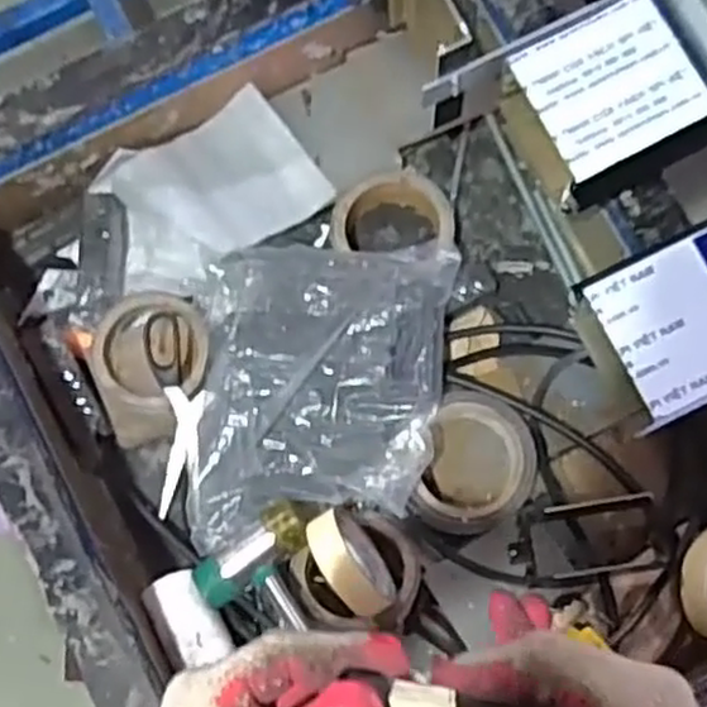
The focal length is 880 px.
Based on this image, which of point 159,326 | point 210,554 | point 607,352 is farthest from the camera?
point 159,326

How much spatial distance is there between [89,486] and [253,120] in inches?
13.11

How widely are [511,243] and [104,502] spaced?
404 millimetres

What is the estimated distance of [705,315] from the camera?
579mm

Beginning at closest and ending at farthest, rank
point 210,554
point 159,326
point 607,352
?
point 607,352
point 210,554
point 159,326

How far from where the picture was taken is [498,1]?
0.727 m

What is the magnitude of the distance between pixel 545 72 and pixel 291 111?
240mm

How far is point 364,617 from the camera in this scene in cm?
63.2

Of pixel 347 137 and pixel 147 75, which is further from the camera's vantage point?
pixel 347 137

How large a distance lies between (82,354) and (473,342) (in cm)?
32.0

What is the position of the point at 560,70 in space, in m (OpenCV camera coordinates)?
(0.143, -0.187, 0.642)

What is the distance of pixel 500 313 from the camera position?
2.462 feet

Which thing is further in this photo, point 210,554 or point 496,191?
point 496,191

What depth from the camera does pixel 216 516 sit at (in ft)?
2.180

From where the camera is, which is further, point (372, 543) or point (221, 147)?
point (221, 147)

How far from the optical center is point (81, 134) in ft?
2.396

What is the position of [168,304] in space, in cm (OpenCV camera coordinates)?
(-14.9, -3.5, 74.3)

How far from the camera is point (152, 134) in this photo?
771 millimetres

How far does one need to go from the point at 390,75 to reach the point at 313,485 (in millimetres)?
362

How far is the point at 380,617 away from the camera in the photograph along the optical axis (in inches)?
25.14

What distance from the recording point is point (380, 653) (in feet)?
1.150

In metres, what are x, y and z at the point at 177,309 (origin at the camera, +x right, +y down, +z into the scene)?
(-0.142, -0.031, 0.742)

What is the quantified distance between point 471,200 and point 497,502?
26.9 cm
